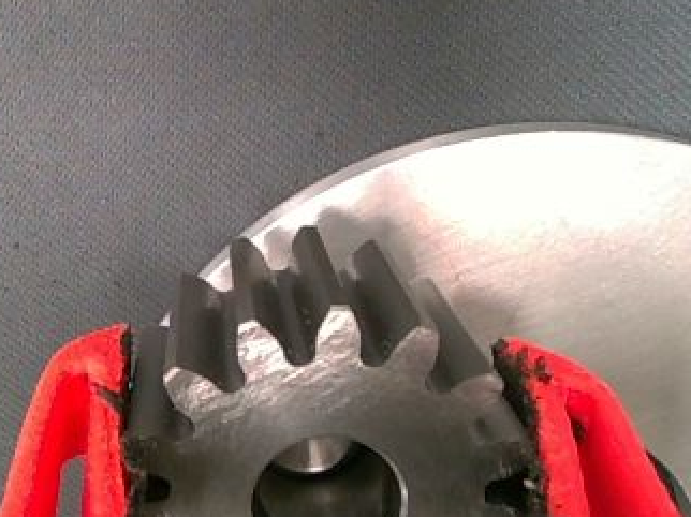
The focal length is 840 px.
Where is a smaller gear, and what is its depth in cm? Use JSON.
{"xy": [329, 492], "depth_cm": 8.9}
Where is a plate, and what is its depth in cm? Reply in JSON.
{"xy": [597, 260], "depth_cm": 12.5}
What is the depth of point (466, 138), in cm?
12.3
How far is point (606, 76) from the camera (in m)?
0.125
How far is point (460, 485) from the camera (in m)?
0.082
